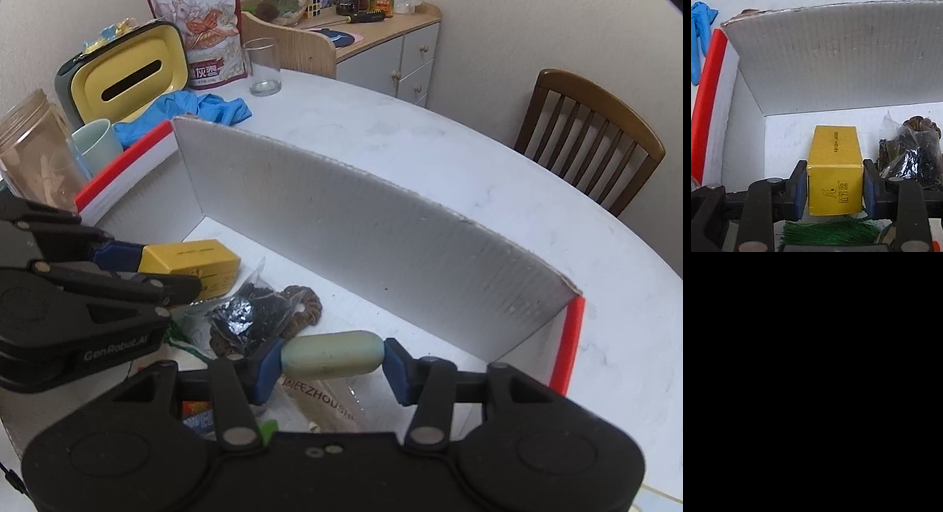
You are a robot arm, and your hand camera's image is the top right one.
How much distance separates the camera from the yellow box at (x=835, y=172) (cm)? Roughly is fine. 13 cm
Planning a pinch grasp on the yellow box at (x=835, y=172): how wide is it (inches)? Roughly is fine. 1 in
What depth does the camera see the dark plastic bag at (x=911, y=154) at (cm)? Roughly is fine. 18 cm
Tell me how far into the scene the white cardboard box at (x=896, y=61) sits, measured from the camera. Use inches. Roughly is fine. 8 in
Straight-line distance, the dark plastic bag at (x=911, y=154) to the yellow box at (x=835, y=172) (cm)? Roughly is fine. 7 cm
